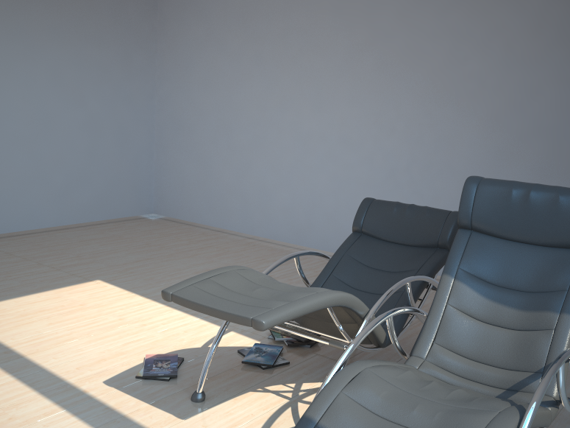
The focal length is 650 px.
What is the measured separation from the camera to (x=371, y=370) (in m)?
2.61

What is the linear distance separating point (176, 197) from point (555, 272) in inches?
229

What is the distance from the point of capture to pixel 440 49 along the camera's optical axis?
5854mm

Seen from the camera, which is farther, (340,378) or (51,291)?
(51,291)

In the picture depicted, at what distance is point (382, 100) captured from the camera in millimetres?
6272

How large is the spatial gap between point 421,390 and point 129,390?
1.73m

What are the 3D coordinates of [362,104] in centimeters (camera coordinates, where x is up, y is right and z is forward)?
(108, 77, 642)

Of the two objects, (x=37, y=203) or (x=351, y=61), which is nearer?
(x=351, y=61)

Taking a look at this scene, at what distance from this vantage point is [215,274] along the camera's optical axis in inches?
129

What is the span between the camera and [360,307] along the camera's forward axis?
3208mm

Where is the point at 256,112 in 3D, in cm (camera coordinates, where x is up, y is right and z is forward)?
(113, -32, 725)

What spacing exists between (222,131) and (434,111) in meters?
2.67

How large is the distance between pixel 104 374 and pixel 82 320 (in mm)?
949

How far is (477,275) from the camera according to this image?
319cm

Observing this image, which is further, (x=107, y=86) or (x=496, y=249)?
(x=107, y=86)

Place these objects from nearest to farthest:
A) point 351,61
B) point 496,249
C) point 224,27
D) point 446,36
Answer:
1. point 496,249
2. point 446,36
3. point 351,61
4. point 224,27

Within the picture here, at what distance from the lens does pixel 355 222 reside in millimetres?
4412

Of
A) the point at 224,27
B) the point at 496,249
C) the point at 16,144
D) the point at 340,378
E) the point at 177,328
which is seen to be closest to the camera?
the point at 340,378

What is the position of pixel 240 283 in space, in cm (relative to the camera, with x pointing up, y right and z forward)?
(-34, -21, 319)

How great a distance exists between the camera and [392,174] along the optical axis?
629 centimetres

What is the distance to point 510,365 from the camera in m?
2.90

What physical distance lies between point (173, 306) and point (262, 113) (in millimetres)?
2928

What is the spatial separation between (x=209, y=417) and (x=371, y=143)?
374 centimetres
